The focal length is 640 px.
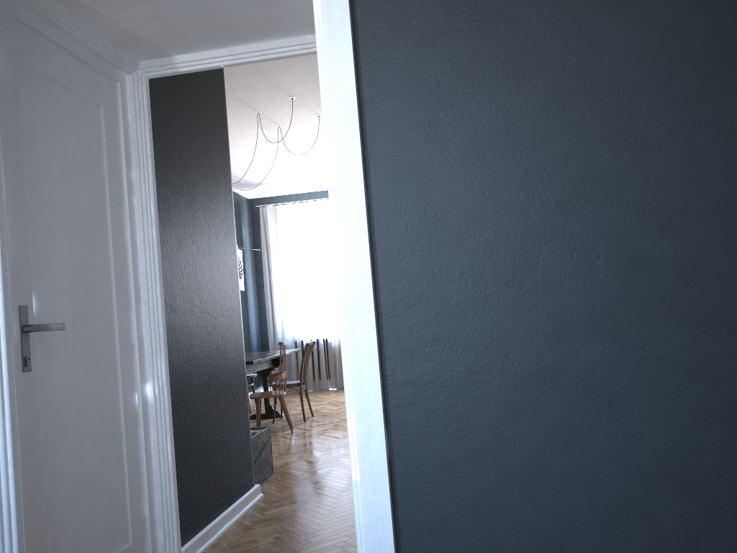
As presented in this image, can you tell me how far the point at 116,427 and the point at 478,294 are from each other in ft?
5.38

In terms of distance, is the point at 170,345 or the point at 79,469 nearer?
the point at 79,469

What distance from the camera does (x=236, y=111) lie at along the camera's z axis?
5.84 metres

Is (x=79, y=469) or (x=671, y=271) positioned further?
(x=79, y=469)

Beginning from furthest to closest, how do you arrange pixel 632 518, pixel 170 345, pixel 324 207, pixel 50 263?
pixel 324 207, pixel 170 345, pixel 50 263, pixel 632 518

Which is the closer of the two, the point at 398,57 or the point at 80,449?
the point at 398,57

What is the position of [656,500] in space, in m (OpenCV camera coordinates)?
(0.69, 0.51, 1.53)

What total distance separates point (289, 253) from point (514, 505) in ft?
26.6

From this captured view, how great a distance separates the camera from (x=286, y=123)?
6332 mm

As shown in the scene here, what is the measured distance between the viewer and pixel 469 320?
1.61 metres

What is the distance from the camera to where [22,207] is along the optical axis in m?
2.07

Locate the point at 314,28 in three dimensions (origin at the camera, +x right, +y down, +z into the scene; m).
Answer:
(-0.22, -1.05, 2.59)

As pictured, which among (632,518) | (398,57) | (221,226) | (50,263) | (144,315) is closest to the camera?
(632,518)

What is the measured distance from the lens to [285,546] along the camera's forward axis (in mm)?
2992

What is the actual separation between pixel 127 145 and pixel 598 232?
2.03m

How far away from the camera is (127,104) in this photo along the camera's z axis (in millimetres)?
2763

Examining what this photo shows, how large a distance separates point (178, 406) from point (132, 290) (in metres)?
0.62

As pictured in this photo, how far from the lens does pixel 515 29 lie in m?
1.61

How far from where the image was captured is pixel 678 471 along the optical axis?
1.53 meters

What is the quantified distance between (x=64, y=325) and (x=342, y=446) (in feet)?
10.9

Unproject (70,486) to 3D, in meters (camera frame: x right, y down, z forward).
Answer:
(-1.03, 0.69, 2.19)

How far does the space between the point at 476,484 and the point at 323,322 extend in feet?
25.7

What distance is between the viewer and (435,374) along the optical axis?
1622 millimetres
